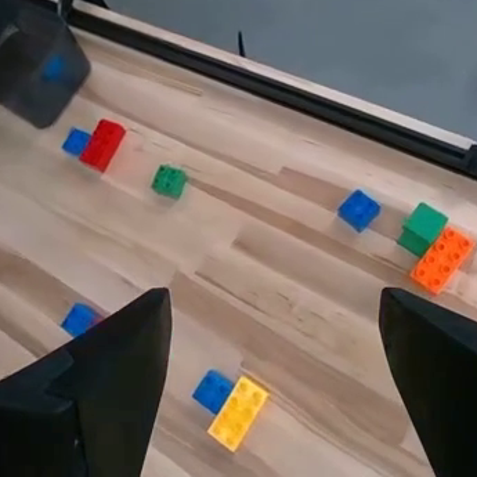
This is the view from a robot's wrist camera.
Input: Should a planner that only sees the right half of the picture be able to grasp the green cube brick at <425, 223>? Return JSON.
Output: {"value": "yes"}
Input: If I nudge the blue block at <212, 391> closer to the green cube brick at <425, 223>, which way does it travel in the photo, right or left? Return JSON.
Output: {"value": "right"}
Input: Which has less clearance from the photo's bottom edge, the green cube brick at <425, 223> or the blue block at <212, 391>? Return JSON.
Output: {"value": "the blue block"}
